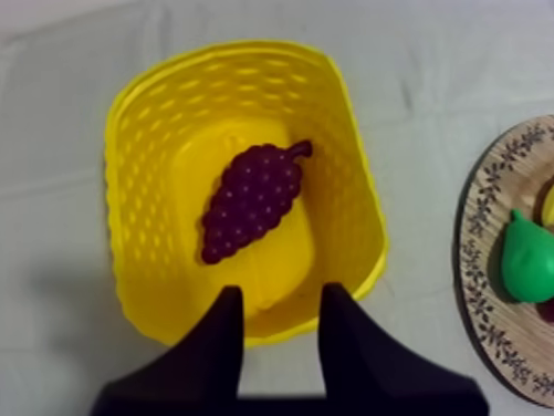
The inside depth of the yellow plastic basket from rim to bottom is 111 mm.
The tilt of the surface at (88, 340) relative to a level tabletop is 0 degrees.
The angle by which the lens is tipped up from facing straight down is 15 degrees.
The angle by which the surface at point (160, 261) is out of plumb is 12 degrees.
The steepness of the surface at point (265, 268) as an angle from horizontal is 1 degree.
